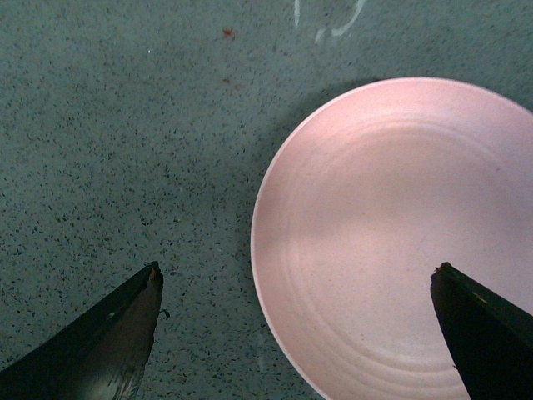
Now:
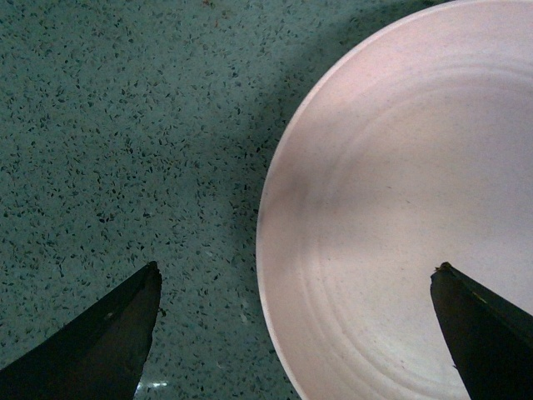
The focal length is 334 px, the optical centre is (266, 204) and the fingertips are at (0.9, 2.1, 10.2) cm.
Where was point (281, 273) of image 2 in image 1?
[269, 261]
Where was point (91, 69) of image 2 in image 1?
[145, 122]
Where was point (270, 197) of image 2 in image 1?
[261, 205]
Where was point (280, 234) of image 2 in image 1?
[268, 232]
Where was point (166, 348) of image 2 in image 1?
[183, 320]
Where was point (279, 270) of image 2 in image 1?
[268, 258]
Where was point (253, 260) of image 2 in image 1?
[249, 254]
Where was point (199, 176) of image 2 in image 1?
[214, 194]
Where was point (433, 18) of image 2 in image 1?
[376, 89]
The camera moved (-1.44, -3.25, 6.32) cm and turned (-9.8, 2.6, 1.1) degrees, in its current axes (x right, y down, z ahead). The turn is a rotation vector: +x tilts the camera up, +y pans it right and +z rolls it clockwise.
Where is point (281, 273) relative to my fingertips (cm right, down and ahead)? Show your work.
Same point in image 1: (269, 261)
Lens distortion: small
Without the rotation = (269, 261) rotated by (9.8, -2.6, -1.1) degrees = (254, 203)
Parallax in y = 203 - 273 = -70 px
Pixels from centre = 203 - 204 = -1 px
Depth = (focal length * move down - pixels from centre * move ahead) / parallax = (334 * (-3.25) - (-1) * 6.32) / (-70) = (-1085.5 - (-6.32)) / (-70) = -1079.18 / (-70) = 15.4 cm
Right of the camera = (x - centre x) * depth / focal length = (281 - 266) * 15.4 / 334 = 0.7 cm
Down from the camera = (y - centre y) * depth / focal length = (273 - 204) * 15.4 / 334 = 3.2 cm
Offset = (right, down, depth) - fingertips = (0.7, 3.2, 15.4) - (0.9, 2.1, 10.2) = (-0.2, 1.1, 5.2) cm
If I closed now, would that point be between the fingertips? no
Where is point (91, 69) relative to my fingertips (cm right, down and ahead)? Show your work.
Same point in image 1: (145, 122)
Lens distortion: small
Without the rotation = (145, 122) rotated by (9.8, -2.6, -1.1) degrees = (117, 59)
Parallax in x = 117 - 91 = 26 px
Pixels from centre = 117 - 266 = -149 px
Depth = (focal length * move right - pixels from centre * move ahead) / parallax = (334 * (-1.44) - (-149) * 6.32) / 26 = (-480.96 - (-941.68)) / 26 = 460.72 / 26 = 17.7 cm
Right of the camera: about -9.4 cm
Down from the camera: about -7.3 cm
Offset = (right, down, depth) - fingertips = (-9.4, -7.3, 17.7) - (0.9, 2.1, 10.2) = (-10.3, -9.4, 7.5) cm
If I closed now, would that point be between the fingertips? no
